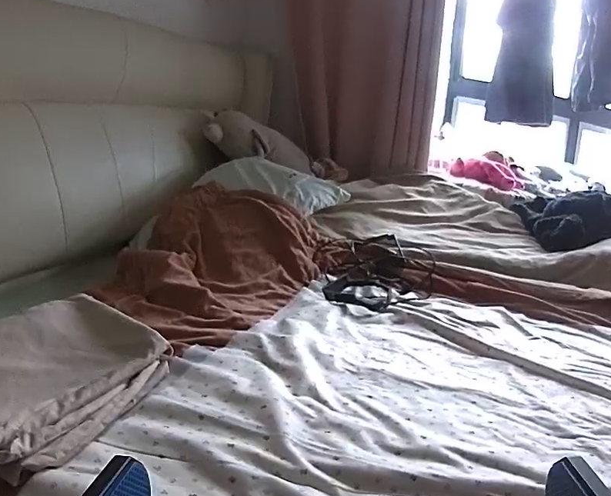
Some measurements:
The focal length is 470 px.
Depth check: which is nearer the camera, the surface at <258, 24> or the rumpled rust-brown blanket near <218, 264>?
rumpled rust-brown blanket near <218, 264>
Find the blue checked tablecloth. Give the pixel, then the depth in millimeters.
No blue checked tablecloth in this image
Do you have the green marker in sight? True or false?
False
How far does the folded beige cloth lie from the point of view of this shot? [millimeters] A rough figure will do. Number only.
499
